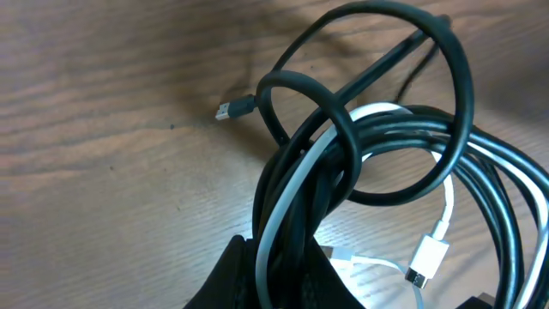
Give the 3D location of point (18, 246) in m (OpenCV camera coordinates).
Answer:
(-0.186, 0.066, 0.199)

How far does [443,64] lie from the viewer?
0.233m

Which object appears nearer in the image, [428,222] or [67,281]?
[67,281]

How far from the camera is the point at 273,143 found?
8.57 inches

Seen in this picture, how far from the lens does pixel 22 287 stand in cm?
20.0

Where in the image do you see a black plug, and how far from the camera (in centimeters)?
(230, 110), 21.2 centimeters

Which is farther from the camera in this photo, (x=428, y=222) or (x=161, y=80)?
(x=428, y=222)

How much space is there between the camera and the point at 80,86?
0.656 ft

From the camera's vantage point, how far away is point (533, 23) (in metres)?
0.241

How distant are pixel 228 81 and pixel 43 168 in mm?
148

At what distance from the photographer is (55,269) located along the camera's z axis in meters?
0.202

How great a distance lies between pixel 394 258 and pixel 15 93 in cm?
31.5

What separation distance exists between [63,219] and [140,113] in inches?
3.74

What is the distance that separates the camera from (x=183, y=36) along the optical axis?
207 mm

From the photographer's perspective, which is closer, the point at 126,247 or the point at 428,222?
the point at 126,247

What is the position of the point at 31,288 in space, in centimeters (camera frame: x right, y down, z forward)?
(-17.9, 9.8, 20.1)

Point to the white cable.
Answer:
(296, 184)

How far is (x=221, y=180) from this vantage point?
214 millimetres

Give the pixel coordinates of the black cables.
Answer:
[386, 129]

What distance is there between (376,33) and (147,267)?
25.7 centimetres
